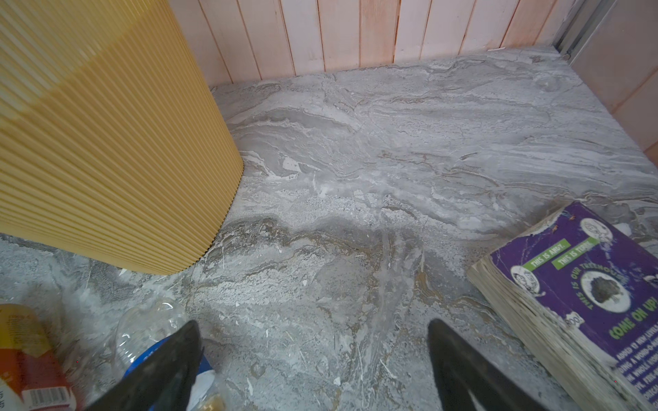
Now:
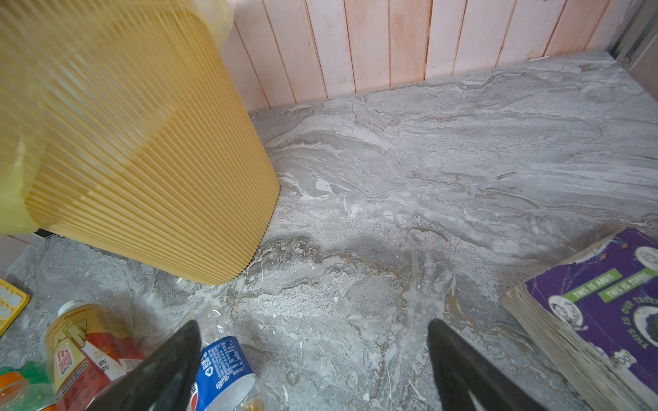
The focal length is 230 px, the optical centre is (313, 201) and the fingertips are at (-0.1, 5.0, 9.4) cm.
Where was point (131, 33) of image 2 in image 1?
out of view
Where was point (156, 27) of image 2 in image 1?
out of view
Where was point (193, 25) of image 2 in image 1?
out of view
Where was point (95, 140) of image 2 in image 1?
out of view
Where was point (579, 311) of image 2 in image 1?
[536, 279]
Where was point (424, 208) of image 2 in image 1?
[394, 187]
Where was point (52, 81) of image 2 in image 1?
out of view
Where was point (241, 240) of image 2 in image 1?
[198, 223]
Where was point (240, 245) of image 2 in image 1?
[197, 229]
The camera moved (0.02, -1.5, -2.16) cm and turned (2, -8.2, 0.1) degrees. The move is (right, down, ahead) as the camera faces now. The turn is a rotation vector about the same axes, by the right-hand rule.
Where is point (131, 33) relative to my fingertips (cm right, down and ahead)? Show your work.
Same point in image 1: out of view, so can't triangulate
Depth ≈ 15.1 cm
Right of the camera ≈ -11.9 cm
Down from the camera ≈ -10.3 cm
From the fingertips = (right, down, depth) - fingertips = (-11.9, -10.3, 15.1) - (-0.1, 5.0, 9.4) = (-11.8, -15.3, 5.7) cm
Would closing now pinch that exact spot? no
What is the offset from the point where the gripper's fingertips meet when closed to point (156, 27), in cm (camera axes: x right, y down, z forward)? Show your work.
Same point in image 1: out of view, so can't triangulate
Depth ≈ 16.5 cm
Right of the camera ≈ -11.2 cm
Down from the camera ≈ -11.7 cm
From the fingertips = (right, down, depth) - fingertips = (-11.2, -11.7, 16.5) - (-0.1, 5.0, 9.4) = (-11.1, -16.7, 7.1) cm
Would closing now pinch that exact spot? no
